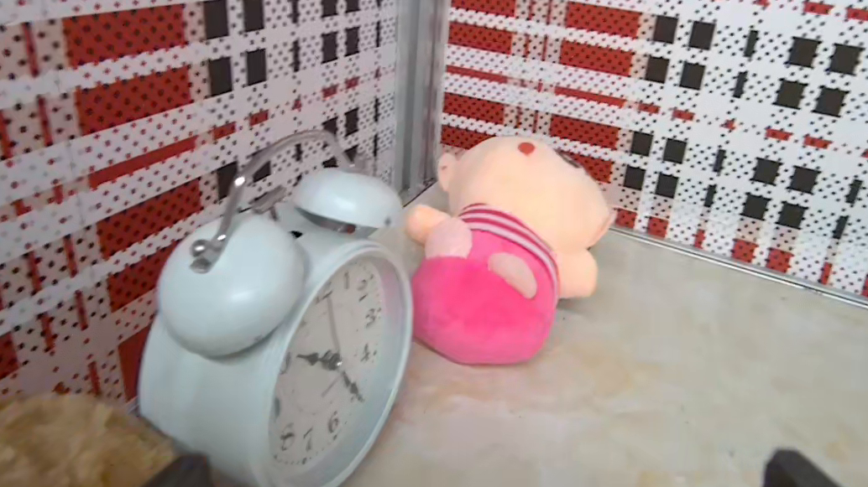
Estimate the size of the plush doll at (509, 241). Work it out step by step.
Physical span ≈ 14.6 cm
Endpoints: (505, 136), (515, 362)
Apparent span = √((515 - 505)² + (362 - 136)²) = 226 px
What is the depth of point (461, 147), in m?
0.609
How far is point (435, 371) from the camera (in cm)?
33.7
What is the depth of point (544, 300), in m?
0.323
